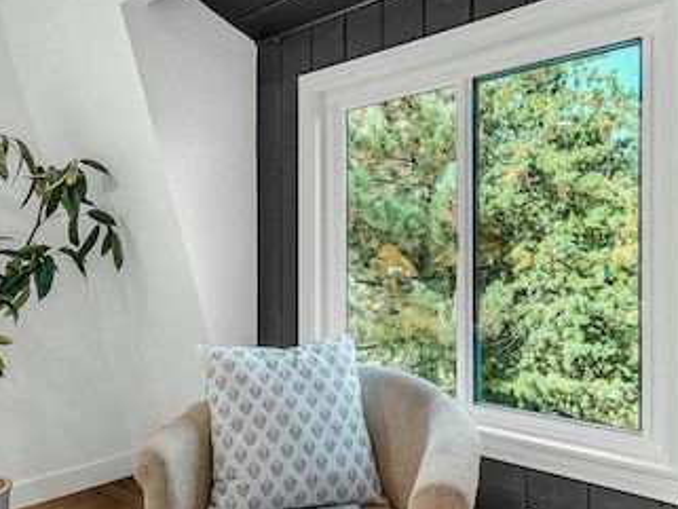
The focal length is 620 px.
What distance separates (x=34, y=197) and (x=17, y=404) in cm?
94

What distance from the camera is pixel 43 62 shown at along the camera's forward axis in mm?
2424

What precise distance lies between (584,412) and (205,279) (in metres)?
1.36

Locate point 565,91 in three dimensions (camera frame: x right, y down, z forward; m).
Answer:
(0.63, -0.46, 1.86)

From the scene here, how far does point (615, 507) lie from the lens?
66.1 inches

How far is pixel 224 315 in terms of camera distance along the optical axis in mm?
2439

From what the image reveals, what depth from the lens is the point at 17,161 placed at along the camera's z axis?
2.63 meters

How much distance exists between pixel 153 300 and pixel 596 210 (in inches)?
67.2

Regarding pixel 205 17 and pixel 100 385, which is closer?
pixel 205 17

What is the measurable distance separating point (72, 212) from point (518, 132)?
5.26ft

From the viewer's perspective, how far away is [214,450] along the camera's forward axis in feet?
5.43

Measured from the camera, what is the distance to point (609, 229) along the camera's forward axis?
1.77m

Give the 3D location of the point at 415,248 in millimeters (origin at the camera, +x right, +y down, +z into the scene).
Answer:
(254, -22, 2208)

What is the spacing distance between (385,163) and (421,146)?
0.16 metres

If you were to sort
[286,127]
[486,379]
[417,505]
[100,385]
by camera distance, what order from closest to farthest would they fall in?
[417,505], [486,379], [286,127], [100,385]

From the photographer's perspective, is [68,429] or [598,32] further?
[68,429]

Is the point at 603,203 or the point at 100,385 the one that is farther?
the point at 100,385

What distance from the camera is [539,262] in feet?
6.21

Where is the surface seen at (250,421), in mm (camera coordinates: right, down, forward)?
(-245, 450, 1639)

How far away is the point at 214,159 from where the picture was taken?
7.77 ft

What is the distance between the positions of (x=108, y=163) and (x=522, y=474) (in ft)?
6.10

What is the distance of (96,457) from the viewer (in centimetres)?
294

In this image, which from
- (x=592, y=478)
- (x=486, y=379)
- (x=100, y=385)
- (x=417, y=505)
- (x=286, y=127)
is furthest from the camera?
(x=100, y=385)
